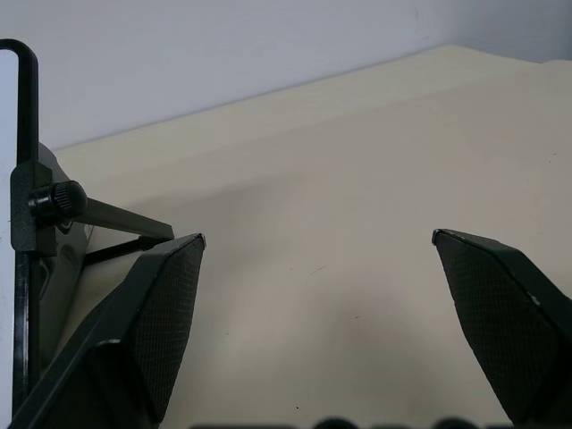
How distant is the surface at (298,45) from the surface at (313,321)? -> approx. 41.5 centimeters
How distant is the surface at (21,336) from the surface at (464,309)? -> approx. 13.2 centimeters
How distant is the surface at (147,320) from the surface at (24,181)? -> approx. 9.7 centimeters
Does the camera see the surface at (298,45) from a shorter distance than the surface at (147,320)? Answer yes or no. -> no
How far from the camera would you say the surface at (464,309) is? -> approx. 8.8 centimeters
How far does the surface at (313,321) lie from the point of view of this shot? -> approx. 16.4 centimeters
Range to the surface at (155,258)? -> approx. 7.6 centimeters
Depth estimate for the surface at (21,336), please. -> approx. 11.1 centimeters
